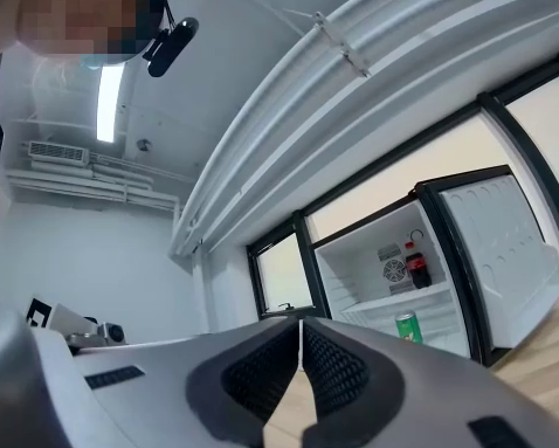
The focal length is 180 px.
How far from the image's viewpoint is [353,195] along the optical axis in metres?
1.257

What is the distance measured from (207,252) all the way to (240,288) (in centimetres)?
90.3

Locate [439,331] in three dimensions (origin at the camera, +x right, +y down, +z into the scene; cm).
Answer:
(51.5, 35.5, 37.7)

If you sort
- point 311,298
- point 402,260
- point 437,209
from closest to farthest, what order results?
point 437,209 → point 402,260 → point 311,298

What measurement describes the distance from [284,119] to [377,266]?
91.9 centimetres

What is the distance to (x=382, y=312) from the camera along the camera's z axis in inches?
21.85

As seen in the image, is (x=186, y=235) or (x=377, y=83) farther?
(x=186, y=235)

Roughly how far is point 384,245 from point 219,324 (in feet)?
7.555

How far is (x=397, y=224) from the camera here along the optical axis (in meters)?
0.487

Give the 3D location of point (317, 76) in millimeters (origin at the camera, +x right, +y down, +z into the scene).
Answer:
(170, -762, 748)

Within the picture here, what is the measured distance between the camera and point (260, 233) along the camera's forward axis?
1906 millimetres

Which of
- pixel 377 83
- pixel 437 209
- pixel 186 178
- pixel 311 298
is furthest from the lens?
pixel 186 178

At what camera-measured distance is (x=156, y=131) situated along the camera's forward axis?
2004mm

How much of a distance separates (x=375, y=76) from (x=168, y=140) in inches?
99.79

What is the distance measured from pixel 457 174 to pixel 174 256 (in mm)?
2991

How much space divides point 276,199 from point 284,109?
69.6cm

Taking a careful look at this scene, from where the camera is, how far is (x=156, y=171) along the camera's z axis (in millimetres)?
2525

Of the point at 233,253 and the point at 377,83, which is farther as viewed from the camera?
the point at 233,253

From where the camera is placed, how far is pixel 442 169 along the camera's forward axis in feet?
2.569

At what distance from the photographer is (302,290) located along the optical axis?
152.6cm

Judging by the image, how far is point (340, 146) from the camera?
101.5 centimetres

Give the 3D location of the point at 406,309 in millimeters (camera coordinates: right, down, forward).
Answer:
(447, 306, 489)

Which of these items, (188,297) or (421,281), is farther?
(188,297)
